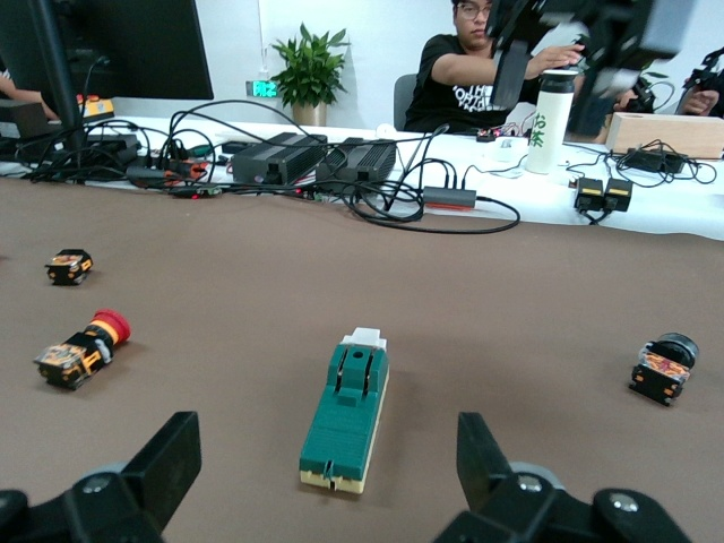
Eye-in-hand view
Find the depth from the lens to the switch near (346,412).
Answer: 32.1 centimeters
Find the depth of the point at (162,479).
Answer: 12.3 centimeters
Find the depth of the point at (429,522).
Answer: 28.3 centimeters
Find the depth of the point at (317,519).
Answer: 28.4 centimeters
